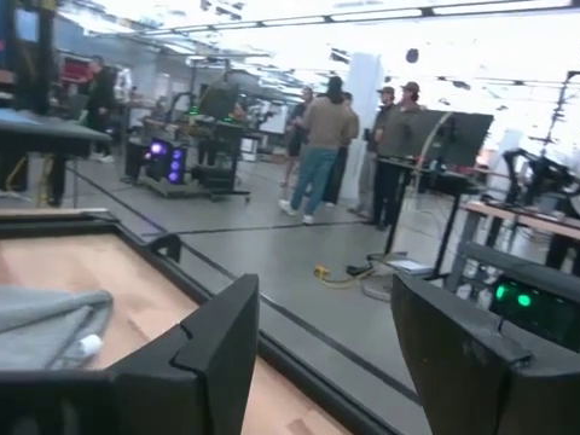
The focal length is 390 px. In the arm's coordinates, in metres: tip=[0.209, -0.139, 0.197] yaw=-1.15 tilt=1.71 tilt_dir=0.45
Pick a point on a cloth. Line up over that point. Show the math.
Cloth: pixel (13, 328)
Spot straight below the gripper: below the picture
Offset right in the picture ≈ -0.244 m
Offset up in the picture ≈ 0.262 m
Picture right, in the arm's axes = (cos(yaw), sin(yaw)) = (cos(-1.15), sin(-1.15)) = (0.408, -0.913)
Picture up, in the arm's axes = (-sin(yaw), cos(yaw)) = (0.913, 0.408)
Move = offset right × picture right + offset up × picture up = -0.244 × (0.408, -0.913) + 0.262 × (0.913, 0.408) = (0.140, 0.330) m
New position = tip + move = (0.209, -0.139) + (0.140, 0.330) = (0.349, 0.191) m
Distance to move = √(0.140² + 0.330²) = 0.358 m
Lined up already (within 0.02 m)? 0.358 ≥ 0.02, so no
